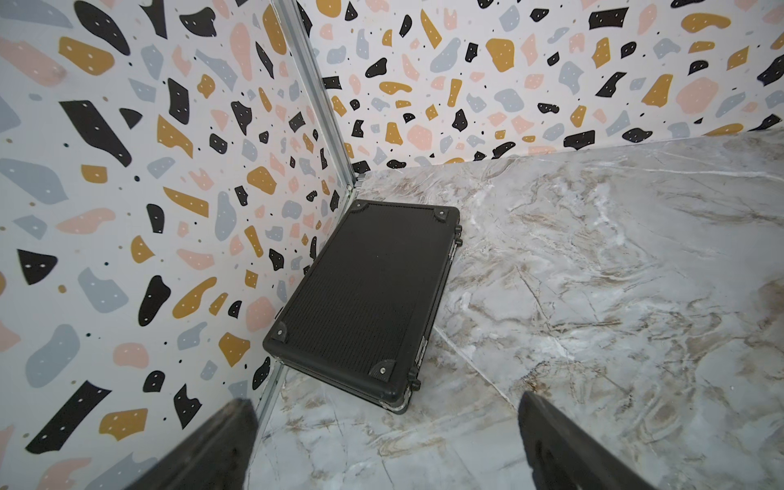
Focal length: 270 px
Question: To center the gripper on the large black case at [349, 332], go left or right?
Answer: left

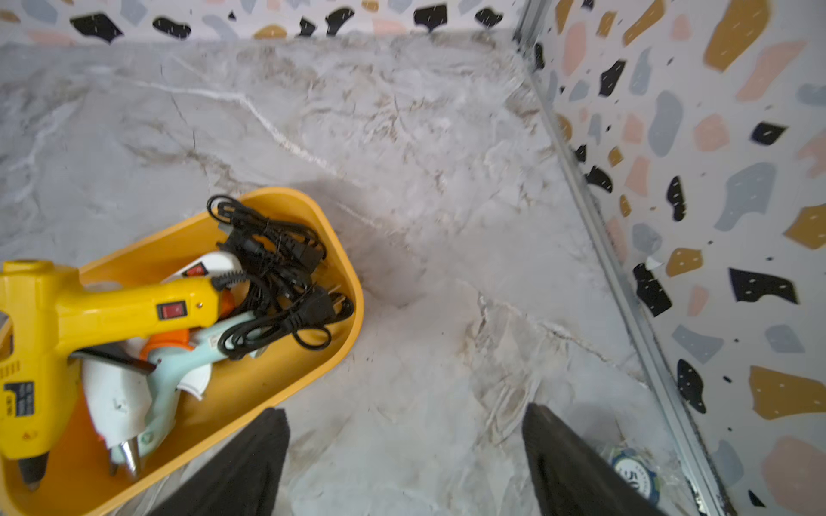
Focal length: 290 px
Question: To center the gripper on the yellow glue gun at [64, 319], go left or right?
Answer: left

